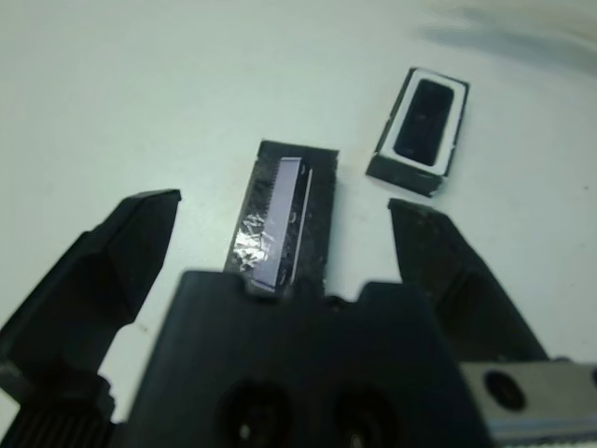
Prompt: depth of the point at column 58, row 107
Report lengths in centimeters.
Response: 23.2 cm

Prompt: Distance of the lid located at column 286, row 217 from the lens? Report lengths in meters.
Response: 0.171 m

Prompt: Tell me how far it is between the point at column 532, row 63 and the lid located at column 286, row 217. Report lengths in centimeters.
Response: 32.1 cm

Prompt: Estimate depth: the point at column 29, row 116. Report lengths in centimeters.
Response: 22.9 cm

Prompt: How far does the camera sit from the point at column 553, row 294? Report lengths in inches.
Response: 6.8 in

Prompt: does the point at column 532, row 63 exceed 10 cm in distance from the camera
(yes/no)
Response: yes

